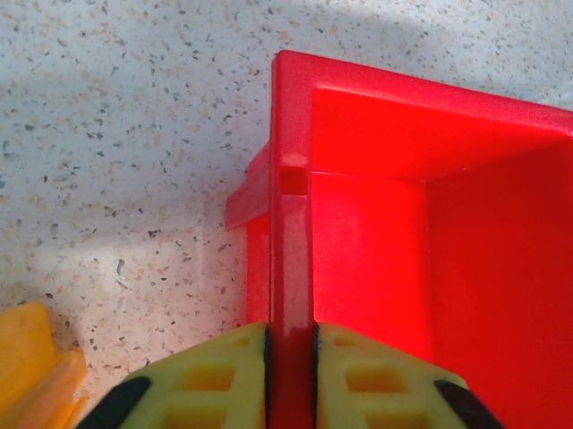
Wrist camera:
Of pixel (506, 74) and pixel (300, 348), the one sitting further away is pixel (506, 74).
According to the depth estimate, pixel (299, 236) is 8.1 centimeters from the camera.
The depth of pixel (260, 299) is 13.5 centimeters.
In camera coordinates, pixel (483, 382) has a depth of 15.4 centimeters.
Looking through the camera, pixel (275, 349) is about 7.7 centimeters away.
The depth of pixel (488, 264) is 15.3 centimeters.
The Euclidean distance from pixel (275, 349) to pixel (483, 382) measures 12.6 centimeters.
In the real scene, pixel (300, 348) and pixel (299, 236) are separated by 2.5 centimeters, point to point.
